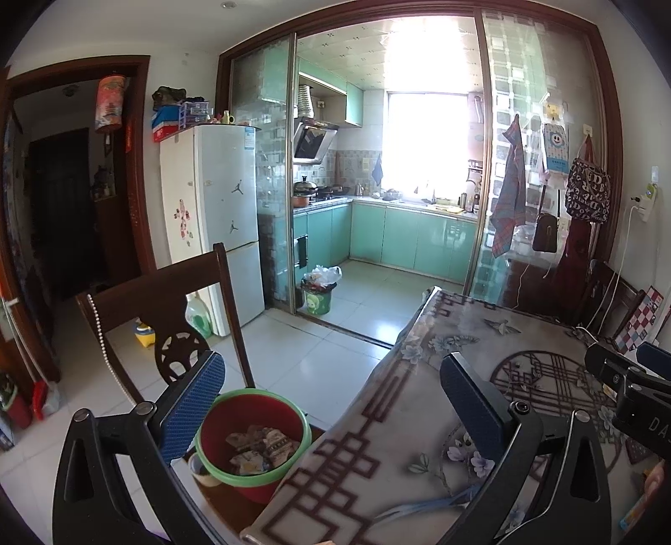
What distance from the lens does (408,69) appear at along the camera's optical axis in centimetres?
194.8

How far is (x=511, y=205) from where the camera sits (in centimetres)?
93.1

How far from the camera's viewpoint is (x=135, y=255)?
172.0 centimetres

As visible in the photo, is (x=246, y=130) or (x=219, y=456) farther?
(x=246, y=130)

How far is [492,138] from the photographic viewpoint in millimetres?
932

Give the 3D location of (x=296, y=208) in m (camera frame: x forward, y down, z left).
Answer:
(2.172, -0.587, 0.297)

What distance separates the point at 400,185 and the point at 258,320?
2.37 metres

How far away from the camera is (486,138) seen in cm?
95.4

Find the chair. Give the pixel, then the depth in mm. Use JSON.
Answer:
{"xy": [168, 302], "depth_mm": 530}

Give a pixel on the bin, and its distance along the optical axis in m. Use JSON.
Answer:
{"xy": [252, 445], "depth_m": 0.506}

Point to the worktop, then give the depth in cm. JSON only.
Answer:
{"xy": [403, 424], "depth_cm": 38.1}

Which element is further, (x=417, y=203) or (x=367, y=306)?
(x=417, y=203)

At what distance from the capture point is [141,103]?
3.612 ft

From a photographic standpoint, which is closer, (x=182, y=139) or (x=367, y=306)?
(x=182, y=139)

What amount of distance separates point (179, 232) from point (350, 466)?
1.73 m

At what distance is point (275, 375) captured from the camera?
4.686 ft

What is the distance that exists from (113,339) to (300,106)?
282.4cm

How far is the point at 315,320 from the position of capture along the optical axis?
6.502ft

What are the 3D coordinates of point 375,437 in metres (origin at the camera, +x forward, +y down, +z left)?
(0.358, 0.264, -0.074)

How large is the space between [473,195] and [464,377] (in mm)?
3145
